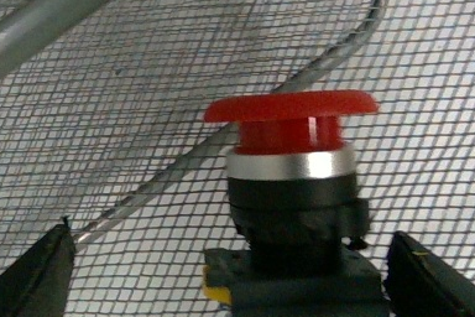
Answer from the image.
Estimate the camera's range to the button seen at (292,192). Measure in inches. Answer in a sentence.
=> The button seen at (292,192) lies at roughly 3.6 in from the camera.
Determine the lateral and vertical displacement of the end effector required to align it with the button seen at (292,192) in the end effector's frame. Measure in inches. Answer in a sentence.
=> Before approaching the button seen at (292,192), the arm must first move 0.5 in right and 0.5 in up.
